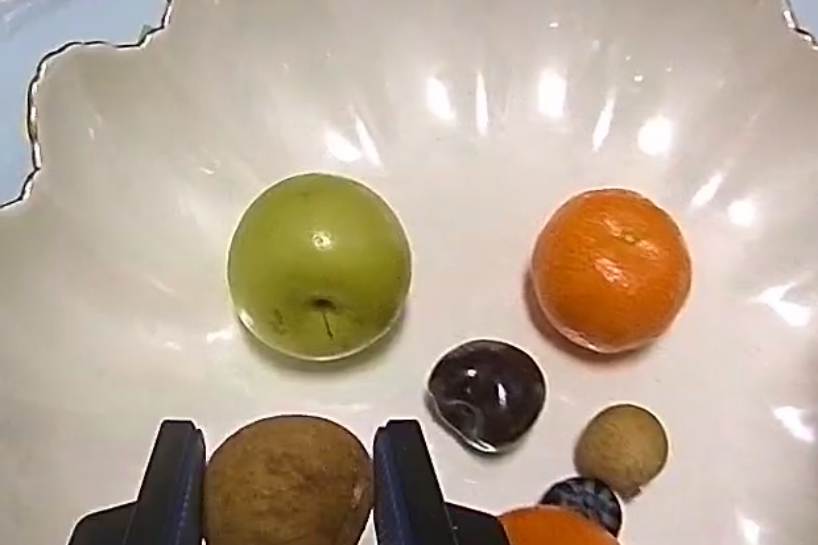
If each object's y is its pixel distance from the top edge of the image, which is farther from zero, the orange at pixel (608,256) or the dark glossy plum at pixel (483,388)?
the dark glossy plum
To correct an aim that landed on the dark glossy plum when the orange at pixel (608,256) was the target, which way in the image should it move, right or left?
right
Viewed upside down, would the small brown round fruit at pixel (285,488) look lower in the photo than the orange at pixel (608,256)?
no
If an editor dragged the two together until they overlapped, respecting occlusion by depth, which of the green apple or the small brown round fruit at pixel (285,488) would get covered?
the green apple
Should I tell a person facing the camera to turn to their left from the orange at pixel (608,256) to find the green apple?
no
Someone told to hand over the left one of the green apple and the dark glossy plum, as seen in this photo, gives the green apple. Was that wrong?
no
